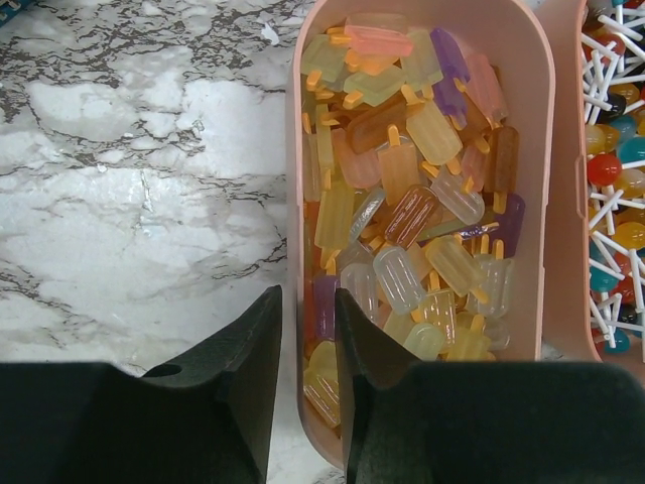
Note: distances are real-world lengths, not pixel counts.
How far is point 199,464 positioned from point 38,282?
0.477 ft

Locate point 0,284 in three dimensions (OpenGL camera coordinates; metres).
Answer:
(-0.134, -0.016, -0.161)

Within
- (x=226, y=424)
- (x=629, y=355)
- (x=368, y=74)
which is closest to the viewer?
(x=226, y=424)

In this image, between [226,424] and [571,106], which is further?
[571,106]

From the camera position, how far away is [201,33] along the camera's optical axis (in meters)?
0.166

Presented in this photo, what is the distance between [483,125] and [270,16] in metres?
0.103

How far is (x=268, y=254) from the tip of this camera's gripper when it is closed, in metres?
0.040

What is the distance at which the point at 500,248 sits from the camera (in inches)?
6.67

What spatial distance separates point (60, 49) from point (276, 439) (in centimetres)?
19.4

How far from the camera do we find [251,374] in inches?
3.48

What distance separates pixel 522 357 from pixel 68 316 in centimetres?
19.5

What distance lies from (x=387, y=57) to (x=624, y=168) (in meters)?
0.122

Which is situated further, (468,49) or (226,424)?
(468,49)

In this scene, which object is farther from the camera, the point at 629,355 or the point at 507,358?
the point at 629,355

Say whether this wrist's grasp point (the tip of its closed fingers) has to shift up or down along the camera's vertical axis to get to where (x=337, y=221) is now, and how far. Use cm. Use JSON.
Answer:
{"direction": "up", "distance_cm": 2.9}

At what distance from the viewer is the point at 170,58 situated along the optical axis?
0.164 m

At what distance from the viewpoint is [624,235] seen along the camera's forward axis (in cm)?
18.5

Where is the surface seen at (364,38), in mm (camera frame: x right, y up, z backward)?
(15, 82, -154)

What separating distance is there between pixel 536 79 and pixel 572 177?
0.139ft

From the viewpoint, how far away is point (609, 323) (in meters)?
0.197

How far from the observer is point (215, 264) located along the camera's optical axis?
17.7 cm

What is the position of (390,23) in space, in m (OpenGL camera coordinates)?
(0.026, 0.089, -0.156)

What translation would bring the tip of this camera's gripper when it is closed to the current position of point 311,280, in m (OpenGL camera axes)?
(0.001, 0.005, -0.009)

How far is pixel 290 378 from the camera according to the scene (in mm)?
188

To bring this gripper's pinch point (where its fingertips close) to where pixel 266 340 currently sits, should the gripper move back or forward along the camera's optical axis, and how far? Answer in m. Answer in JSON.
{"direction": "back", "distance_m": 0.040}

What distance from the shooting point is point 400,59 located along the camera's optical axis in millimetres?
159

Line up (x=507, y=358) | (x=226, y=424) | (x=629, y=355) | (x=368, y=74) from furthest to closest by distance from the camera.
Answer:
(x=629, y=355) > (x=507, y=358) > (x=368, y=74) > (x=226, y=424)
